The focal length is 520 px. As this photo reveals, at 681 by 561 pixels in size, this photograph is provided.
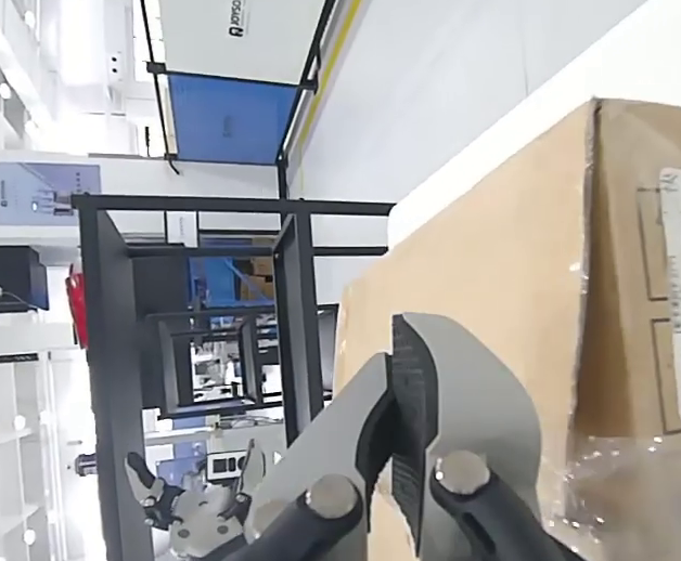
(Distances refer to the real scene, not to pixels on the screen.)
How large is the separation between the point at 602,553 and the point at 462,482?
0.095m

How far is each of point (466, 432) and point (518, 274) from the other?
11.3cm

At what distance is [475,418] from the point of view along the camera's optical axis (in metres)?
0.090

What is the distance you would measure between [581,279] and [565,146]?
0.046 m

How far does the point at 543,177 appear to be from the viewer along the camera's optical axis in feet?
0.587

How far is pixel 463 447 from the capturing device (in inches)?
3.45

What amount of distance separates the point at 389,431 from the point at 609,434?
81mm

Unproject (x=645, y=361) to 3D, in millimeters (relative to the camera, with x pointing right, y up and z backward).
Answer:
(88, -24, -142)

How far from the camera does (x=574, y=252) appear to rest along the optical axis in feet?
0.521

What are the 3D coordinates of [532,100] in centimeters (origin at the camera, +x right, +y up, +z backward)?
(16.2, 15.2, -44.5)

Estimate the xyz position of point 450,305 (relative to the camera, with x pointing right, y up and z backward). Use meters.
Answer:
(0.050, -0.014, -0.245)

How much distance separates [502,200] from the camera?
0.207 meters

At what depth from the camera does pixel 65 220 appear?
3.017m

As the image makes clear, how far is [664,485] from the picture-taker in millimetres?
137

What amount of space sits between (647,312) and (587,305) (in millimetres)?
18

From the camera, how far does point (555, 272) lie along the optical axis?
0.548ft

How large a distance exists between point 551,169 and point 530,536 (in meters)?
0.135

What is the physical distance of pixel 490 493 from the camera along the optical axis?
0.078m
